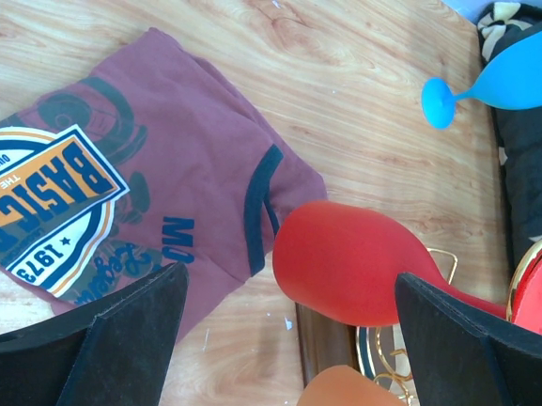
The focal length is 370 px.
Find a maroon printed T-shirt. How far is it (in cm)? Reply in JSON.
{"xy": [144, 166], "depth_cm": 29.7}
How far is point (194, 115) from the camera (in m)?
0.312
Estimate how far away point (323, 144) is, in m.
0.430
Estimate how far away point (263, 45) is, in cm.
38.8
